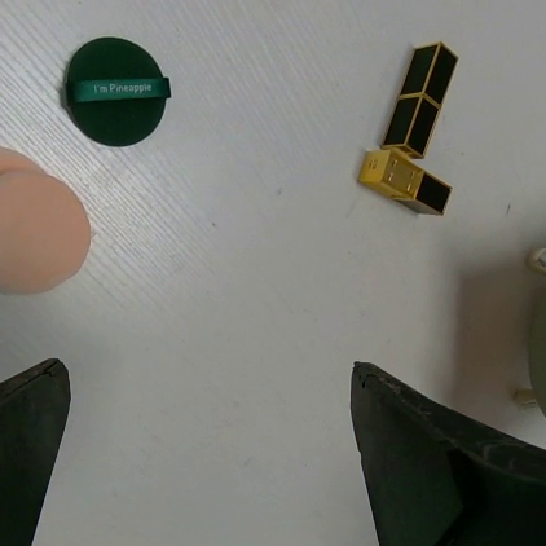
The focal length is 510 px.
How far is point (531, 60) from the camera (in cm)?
42.9
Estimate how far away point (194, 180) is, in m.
0.30
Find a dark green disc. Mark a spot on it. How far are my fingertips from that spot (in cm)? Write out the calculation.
Where the fingertips would meet: pixel (207, 372), depth: about 14.9 cm
Dark green disc: pixel (113, 122), depth: about 26.0 cm
Forward = object depth - fingertip depth = 26.0 - 14.9 = 11.1 cm
Right of the fingertips: about -5.2 cm
Down from the fingertips: about -11.6 cm
Total distance = sqrt(forward^2 + right^2 + down^2) = sqrt(11.1^2 + (-5.2)^2 + (-11.6)^2) = 16.9 cm
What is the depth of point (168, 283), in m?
0.30
